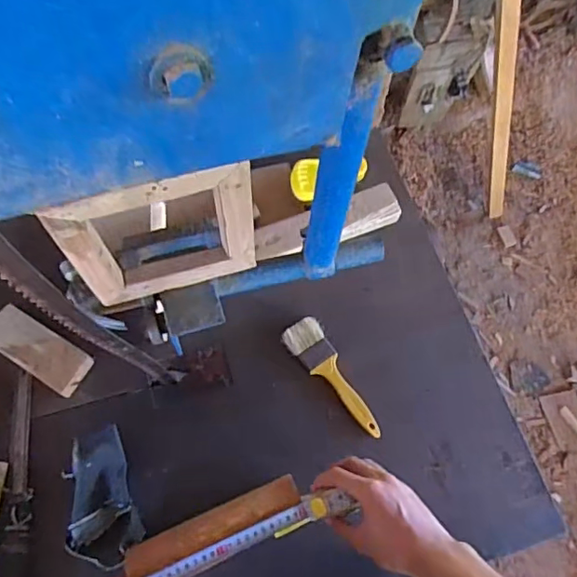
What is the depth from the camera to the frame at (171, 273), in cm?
42.1
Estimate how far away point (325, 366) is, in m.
0.702
